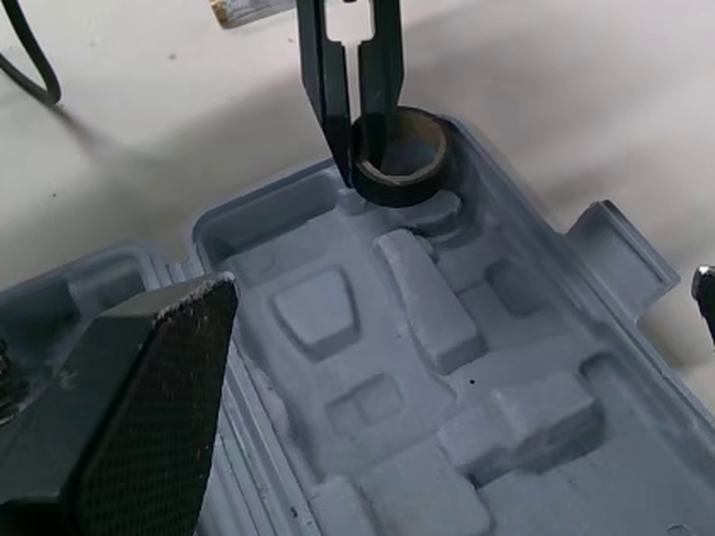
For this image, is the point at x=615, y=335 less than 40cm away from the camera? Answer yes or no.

yes

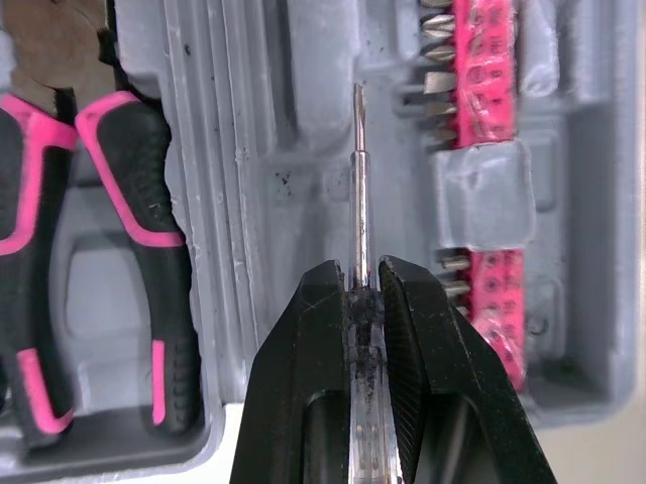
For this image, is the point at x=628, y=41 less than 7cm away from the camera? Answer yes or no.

no

